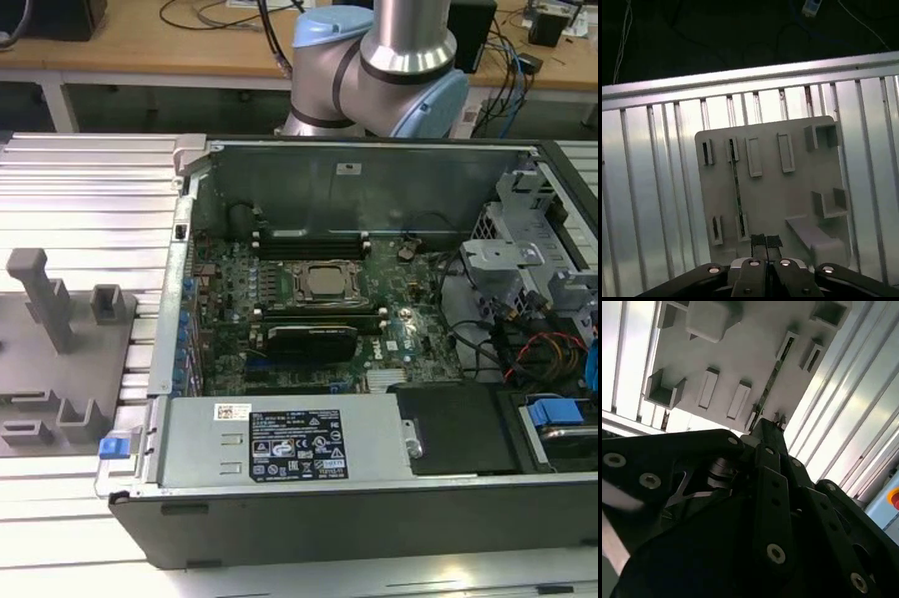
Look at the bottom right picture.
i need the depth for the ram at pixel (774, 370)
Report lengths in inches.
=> 12.9 in
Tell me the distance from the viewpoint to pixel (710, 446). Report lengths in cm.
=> 10.2 cm
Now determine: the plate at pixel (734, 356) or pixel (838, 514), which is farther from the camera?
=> the plate at pixel (734, 356)
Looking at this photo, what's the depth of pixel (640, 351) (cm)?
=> 33.1 cm
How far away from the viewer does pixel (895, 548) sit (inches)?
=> 3.6 in
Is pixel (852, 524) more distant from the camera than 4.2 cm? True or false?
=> true
